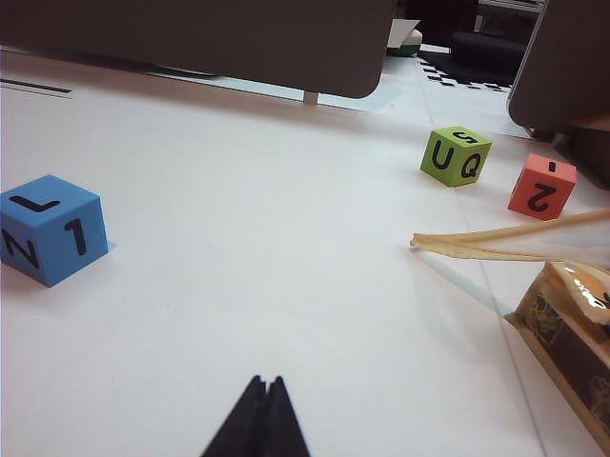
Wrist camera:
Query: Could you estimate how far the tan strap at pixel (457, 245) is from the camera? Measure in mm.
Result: The tan strap at pixel (457, 245) sits about 390 mm away.
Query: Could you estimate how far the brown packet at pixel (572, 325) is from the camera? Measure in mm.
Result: The brown packet at pixel (572, 325) sits about 272 mm away.
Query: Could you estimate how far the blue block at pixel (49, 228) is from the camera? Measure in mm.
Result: The blue block at pixel (49, 228) sits about 279 mm away.
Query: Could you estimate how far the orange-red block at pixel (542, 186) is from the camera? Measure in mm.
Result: The orange-red block at pixel (542, 186) sits about 461 mm away.
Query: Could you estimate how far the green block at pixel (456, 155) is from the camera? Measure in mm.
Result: The green block at pixel (456, 155) sits about 495 mm away.
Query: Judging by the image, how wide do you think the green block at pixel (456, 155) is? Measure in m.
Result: My estimate is 0.071 m.
